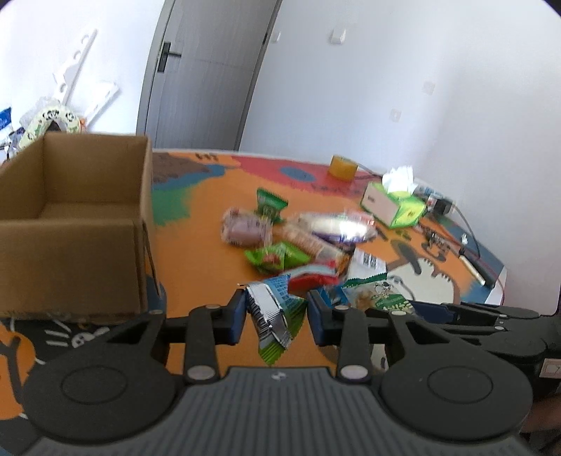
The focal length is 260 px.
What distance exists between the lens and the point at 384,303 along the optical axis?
0.657 feet

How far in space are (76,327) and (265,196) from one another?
288 mm

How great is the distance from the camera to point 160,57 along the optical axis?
1.383m

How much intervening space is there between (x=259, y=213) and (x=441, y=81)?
3.137 ft

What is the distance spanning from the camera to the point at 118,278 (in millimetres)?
144

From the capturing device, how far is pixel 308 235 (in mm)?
340

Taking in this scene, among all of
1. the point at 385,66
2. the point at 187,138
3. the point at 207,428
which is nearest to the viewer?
the point at 207,428

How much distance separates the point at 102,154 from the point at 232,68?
1893 mm

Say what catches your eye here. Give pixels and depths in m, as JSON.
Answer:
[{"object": "small packet", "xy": [276, 317], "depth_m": 0.131}, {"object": "open cardboard box", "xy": [70, 224], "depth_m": 0.112}]

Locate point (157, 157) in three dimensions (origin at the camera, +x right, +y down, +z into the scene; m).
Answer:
(-0.257, -0.164, 0.497)

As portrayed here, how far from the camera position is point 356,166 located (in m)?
0.718

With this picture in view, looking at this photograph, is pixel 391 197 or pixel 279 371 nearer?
pixel 279 371

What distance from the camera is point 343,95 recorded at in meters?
1.181

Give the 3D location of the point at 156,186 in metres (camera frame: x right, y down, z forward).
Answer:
(-0.200, -0.079, 0.390)

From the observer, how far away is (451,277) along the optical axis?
41.2cm

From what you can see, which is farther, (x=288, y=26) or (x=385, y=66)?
(x=288, y=26)

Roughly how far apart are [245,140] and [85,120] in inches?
50.36

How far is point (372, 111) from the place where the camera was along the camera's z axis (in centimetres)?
105.2
